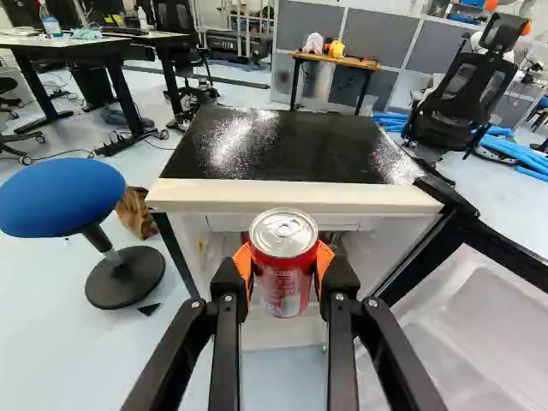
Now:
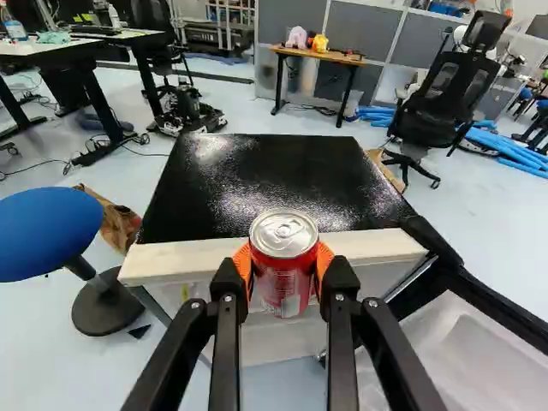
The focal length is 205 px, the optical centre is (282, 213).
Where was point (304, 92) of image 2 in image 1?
[318, 96]
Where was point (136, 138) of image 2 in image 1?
[156, 133]
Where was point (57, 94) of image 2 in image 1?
[85, 91]
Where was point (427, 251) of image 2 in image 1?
[442, 205]
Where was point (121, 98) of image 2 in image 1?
[144, 97]
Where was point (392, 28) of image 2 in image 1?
[408, 35]
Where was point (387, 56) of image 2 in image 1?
[403, 63]
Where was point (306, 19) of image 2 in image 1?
[324, 27]
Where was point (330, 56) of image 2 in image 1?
[346, 61]
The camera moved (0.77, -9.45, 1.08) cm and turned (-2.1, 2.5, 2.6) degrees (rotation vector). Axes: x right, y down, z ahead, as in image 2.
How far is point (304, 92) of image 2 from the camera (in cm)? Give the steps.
Same point in image 1: (318, 96)
Lens distortion: small
Without the rotation = (318, 96) rotated by (2.1, -2.5, -2.6) degrees = (304, 85)
Disparity in y = 85 - 92 = -7 px, too small to triangulate
Estimated depth ≈ 283.5 cm
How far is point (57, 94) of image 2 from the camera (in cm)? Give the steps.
Same point in image 1: (85, 91)
Lens distortion: too large to triangulate
Estimated depth ≈ 221.8 cm
